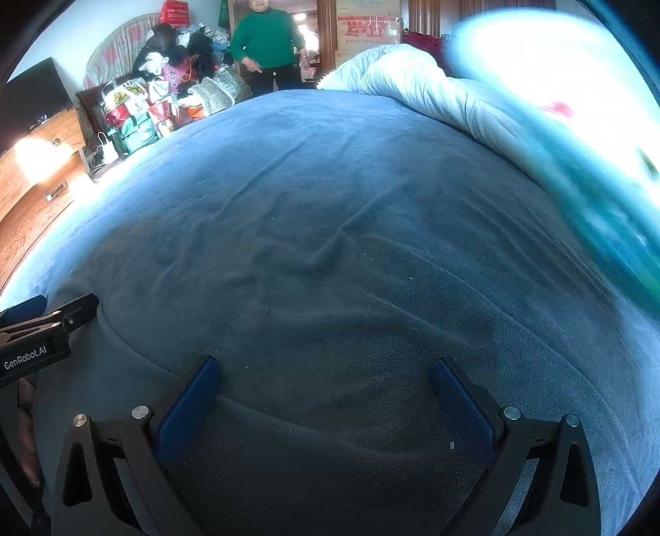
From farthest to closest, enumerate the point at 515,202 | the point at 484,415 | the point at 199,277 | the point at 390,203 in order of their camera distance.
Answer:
the point at 515,202, the point at 390,203, the point at 199,277, the point at 484,415

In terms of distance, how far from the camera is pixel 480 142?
0.400 meters

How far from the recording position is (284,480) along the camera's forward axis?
0.233ft

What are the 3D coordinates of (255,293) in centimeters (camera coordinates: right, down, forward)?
(-3.8, 0.5, 13.4)

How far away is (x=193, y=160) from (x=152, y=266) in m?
0.244

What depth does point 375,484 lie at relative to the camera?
7.0 cm

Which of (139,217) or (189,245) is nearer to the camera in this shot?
(189,245)

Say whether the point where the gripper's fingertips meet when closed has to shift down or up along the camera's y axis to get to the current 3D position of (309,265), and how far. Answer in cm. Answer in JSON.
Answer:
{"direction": "up", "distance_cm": 4.8}

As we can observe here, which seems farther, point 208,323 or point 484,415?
point 208,323

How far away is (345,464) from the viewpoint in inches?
3.00

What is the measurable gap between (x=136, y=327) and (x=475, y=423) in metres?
0.170

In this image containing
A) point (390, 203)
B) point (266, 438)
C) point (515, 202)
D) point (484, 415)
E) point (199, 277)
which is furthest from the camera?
point (515, 202)

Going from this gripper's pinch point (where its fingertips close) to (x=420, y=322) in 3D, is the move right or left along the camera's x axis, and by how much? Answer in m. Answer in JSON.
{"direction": "right", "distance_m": 0.046}

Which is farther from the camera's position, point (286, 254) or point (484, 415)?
point (286, 254)

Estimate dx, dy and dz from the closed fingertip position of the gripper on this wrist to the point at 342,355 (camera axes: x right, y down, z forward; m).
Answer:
(0.007, -0.005, -0.020)

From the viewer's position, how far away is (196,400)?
7.7 centimetres

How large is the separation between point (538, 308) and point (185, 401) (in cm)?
20.1

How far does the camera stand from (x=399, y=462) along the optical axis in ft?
0.247

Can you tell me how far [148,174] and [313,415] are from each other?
1.346ft

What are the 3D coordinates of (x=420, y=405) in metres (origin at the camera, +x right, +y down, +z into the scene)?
(0.040, 0.050, 0.092)

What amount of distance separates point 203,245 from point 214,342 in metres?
0.085

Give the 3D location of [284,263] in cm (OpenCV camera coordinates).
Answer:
(-2.5, -1.3, 15.0)

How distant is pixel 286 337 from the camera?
115 mm

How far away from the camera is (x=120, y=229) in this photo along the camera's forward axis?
0.196 metres

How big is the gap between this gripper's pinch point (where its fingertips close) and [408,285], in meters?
0.059

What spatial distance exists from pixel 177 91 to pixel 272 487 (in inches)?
68.09

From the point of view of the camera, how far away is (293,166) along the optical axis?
0.265 m
